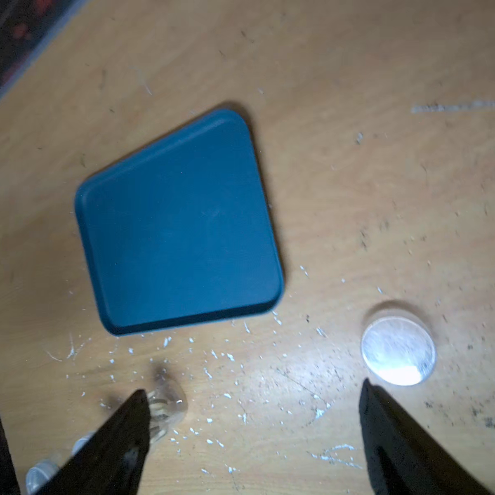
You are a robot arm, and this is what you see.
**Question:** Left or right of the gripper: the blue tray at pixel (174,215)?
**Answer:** left

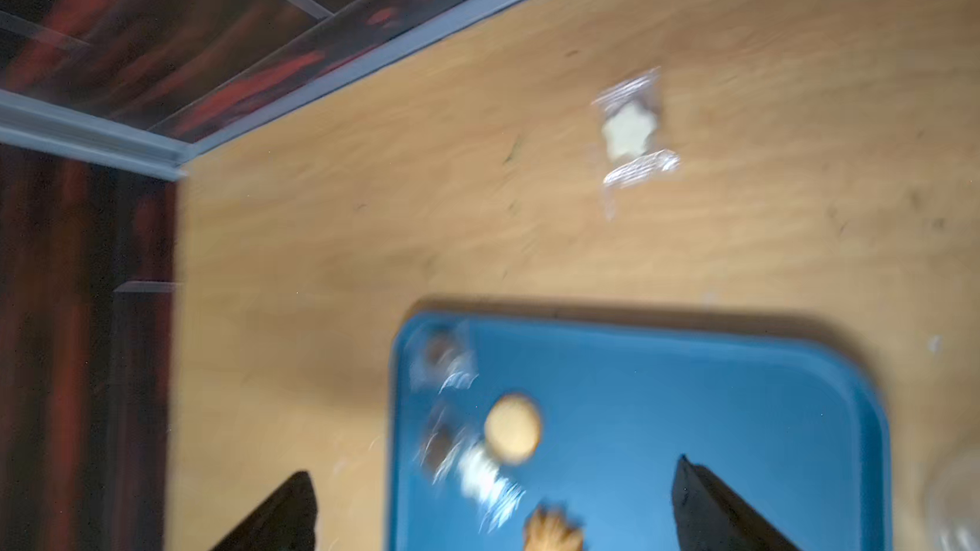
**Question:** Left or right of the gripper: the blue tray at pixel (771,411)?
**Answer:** right

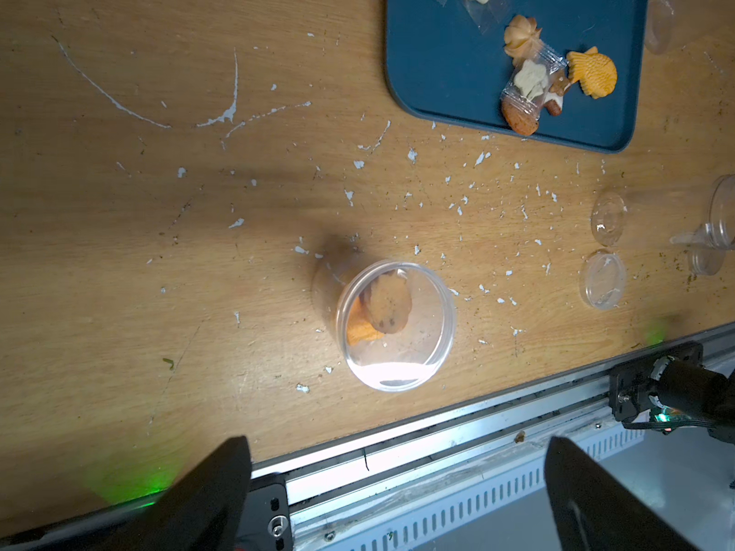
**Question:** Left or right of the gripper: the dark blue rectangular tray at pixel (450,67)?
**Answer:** right

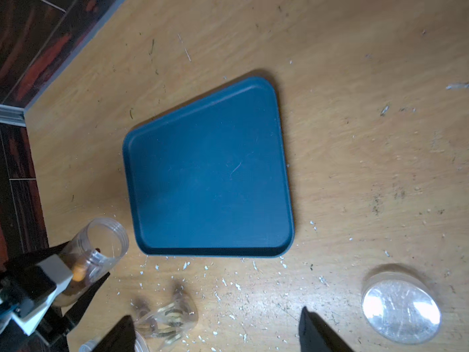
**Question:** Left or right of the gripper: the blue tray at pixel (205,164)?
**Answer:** left

